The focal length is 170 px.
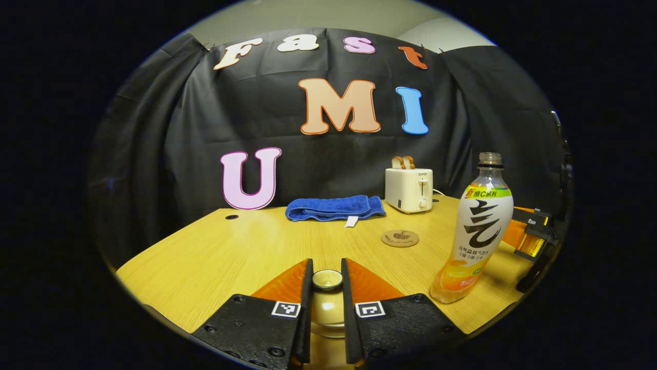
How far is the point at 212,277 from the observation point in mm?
177

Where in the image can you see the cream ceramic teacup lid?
(326, 279)

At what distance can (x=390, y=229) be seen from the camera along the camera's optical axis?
1.265ft

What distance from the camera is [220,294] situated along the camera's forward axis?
144 mm

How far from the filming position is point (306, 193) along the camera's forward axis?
700 mm

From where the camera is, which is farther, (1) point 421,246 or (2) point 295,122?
(2) point 295,122

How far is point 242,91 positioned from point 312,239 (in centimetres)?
80.6

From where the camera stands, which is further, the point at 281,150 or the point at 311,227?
the point at 281,150

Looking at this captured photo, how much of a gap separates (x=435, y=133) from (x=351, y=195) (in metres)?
0.570

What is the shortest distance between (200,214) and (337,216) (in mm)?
638

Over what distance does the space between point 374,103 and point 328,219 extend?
62.3 cm

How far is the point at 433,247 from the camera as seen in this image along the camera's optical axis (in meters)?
0.258

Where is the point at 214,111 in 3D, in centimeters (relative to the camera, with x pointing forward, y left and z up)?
(58.6, 56.0, 43.0)

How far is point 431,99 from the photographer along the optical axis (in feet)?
2.098

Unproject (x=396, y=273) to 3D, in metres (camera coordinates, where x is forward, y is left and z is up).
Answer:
(0.204, -0.105, -0.148)

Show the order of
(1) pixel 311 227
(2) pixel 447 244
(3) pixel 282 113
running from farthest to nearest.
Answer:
1. (3) pixel 282 113
2. (1) pixel 311 227
3. (2) pixel 447 244

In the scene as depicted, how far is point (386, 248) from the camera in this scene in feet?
0.946

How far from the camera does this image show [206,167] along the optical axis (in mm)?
615
